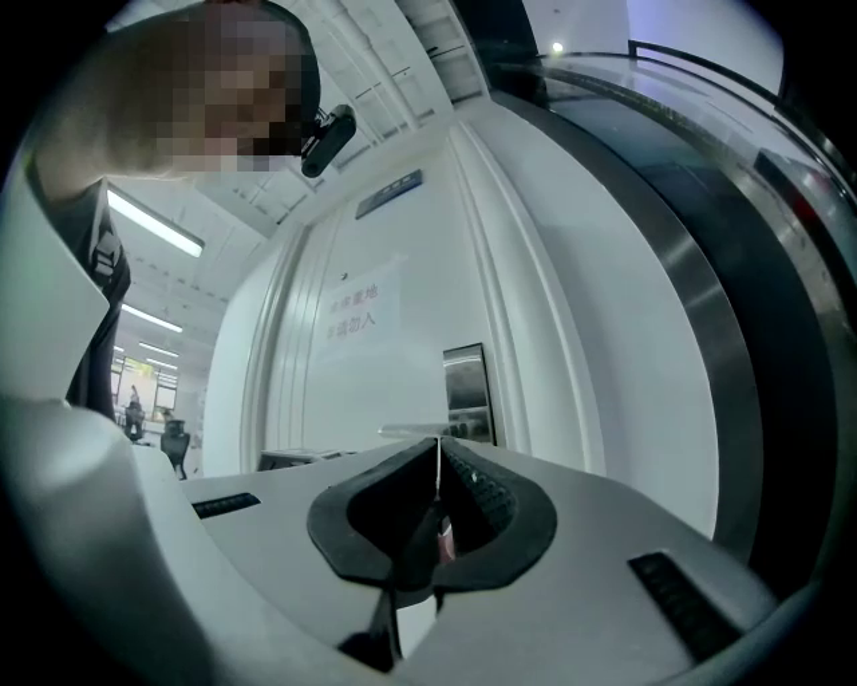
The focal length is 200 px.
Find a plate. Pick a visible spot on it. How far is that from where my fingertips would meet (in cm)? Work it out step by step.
Where the fingertips would meet: pixel (418, 435), depth ≈ 10.7 cm
Plate: pixel (466, 389), depth ≈ 29.3 cm
Ahead = object depth - fingertip depth = 29.3 - 10.7 = 18.6 cm
Right of the fingertips ≈ 6.0 cm
Down from the fingertips ≈ 2.0 cm
Straight-line distance = √(ahead² + right² + down²) = √(18.6² + 6.0² + 2.0²) = 19.6 cm
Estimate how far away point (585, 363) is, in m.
0.19
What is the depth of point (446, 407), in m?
0.30
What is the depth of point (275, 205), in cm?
110.1
